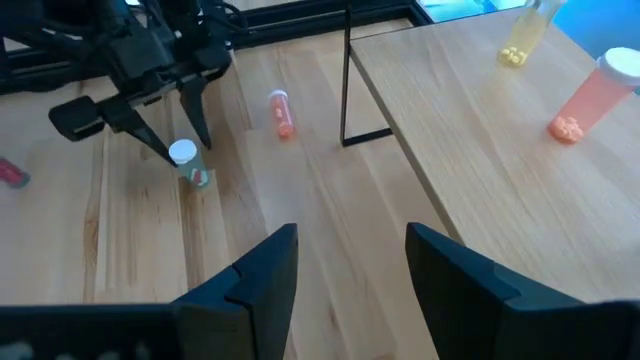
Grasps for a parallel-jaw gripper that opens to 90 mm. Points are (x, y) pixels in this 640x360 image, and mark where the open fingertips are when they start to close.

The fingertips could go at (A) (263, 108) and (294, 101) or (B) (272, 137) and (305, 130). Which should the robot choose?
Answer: A

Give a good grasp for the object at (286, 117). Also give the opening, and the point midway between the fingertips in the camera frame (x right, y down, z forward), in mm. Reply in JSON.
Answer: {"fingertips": [[258, 114], [303, 110]], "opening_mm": 60, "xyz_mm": [-62, -91, 435]}

